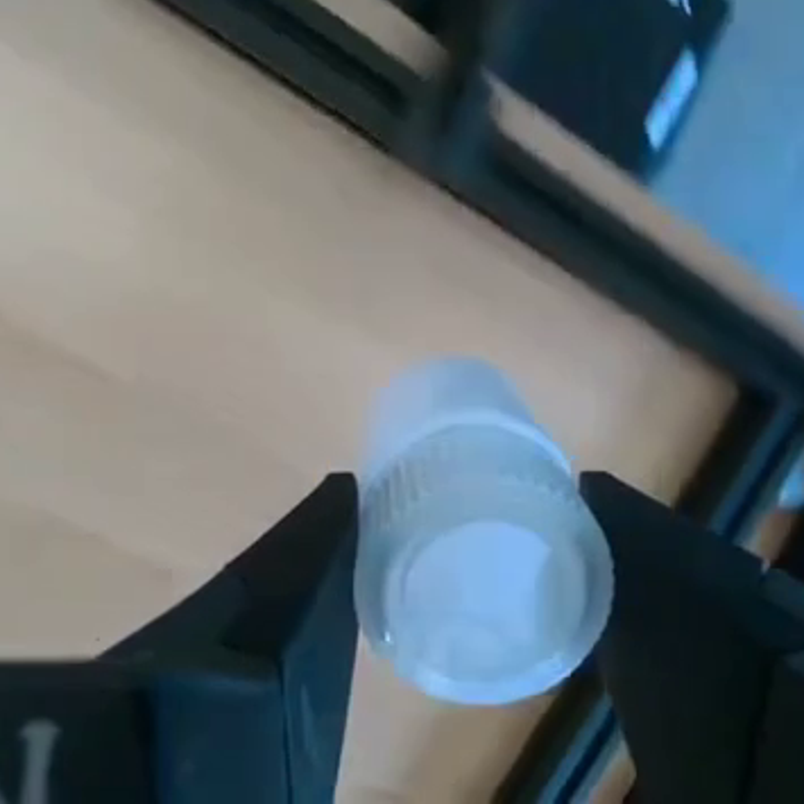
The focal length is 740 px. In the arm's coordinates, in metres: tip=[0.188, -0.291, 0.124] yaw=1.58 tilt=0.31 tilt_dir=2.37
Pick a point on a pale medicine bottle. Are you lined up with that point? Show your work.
Pale medicine bottle: at (476, 567)
Where the gripper would land: (460, 514)
Gap right in the image ~ -0.007 m, ignoring height (the point only appears right of the landing spot because of the viewpoint)
Gap up in the image ~ 0.002 m
Image right, in the arm's axes = (cos(yaw), sin(yaw)) = (cos(1.58), sin(1.58)) = (-0.009, 1.000)
Image up, in the arm's axes = (-sin(yaw), cos(yaw)) = (-1.000, -0.009)
Move = gap right * image right + gap up * image up = -0.007 * (-0.009, 1.000) + 0.002 * (-1.000, -0.009) = (-0.002, -0.007) m
New position = tip + move = (0.188, -0.291) + (-0.002, -0.007) = (0.186, -0.298) m
Length of the move = sqrt((-0.002)**2 + (-0.007)**2) = 0.007 m
Lined up (within 0.02 m)? 0.007 < 0.02, so yes
